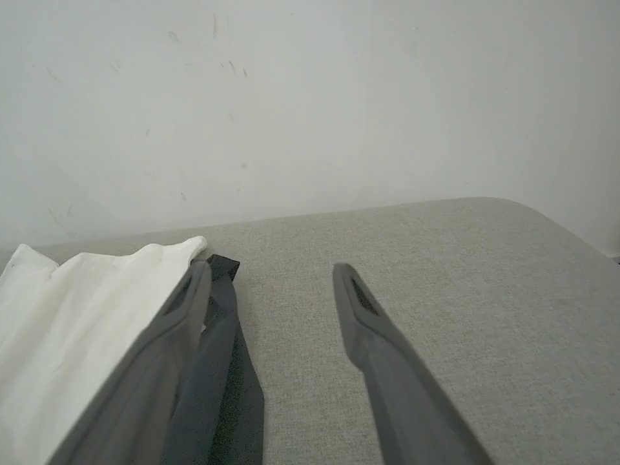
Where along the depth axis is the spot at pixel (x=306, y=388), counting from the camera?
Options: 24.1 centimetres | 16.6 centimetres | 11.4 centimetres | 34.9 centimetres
24.1 centimetres
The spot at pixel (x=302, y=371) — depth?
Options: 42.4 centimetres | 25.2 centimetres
25.2 centimetres
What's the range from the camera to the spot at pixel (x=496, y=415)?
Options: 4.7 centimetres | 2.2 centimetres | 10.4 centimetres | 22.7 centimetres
22.7 centimetres
